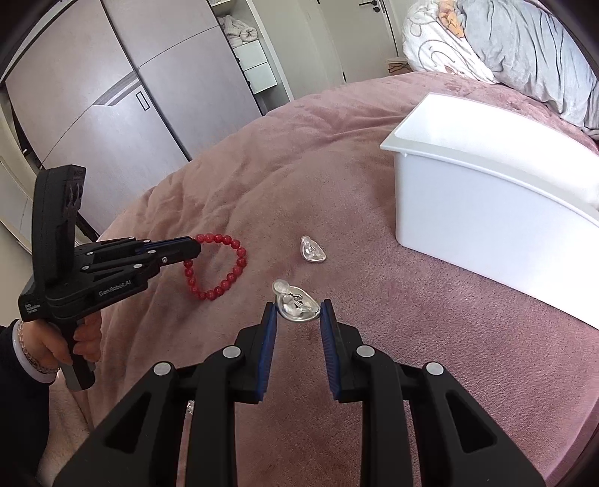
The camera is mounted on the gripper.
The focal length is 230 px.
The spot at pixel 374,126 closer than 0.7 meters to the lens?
Yep
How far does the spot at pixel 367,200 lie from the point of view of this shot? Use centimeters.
22.7 centimeters
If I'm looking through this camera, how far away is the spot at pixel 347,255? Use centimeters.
19.8 centimeters
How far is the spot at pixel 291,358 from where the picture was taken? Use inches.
6.2 inches
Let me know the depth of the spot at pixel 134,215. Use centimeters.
36.0 centimeters
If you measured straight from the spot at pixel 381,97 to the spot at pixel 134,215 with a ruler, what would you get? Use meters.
0.539 meters
